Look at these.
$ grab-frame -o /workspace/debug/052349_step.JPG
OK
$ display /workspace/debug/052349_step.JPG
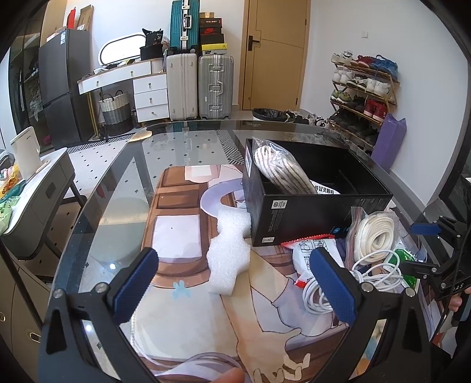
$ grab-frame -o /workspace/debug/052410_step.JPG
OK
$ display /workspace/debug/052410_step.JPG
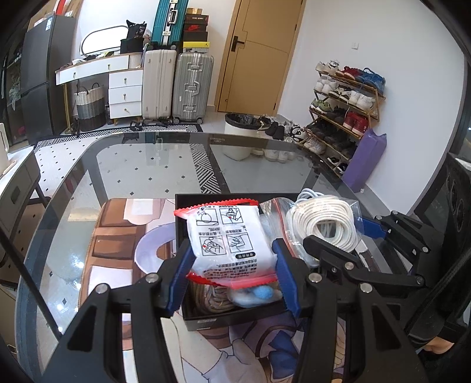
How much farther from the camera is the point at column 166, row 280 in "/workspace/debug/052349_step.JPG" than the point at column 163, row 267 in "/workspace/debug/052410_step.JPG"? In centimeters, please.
7.0 cm

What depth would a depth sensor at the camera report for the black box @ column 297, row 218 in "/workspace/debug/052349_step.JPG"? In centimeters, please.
16.5 cm

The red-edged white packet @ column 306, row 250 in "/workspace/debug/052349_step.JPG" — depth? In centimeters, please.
16.1 cm

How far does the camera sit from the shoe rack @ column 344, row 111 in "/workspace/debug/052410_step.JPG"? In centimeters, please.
125.7 cm

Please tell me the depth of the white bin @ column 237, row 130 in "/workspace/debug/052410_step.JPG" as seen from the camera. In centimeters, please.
109.0 cm

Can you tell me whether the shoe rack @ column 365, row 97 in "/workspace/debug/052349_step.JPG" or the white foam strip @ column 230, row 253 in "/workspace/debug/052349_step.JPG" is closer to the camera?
The white foam strip

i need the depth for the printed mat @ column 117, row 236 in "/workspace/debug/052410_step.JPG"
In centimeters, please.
19.3 cm

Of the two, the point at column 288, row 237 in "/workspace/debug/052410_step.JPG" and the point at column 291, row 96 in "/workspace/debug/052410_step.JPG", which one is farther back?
The point at column 291, row 96 in "/workspace/debug/052410_step.JPG"

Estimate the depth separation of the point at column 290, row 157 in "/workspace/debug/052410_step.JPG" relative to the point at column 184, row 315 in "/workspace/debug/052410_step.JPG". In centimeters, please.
41.1 cm

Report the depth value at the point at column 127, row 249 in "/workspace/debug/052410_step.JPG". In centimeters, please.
18.5 cm

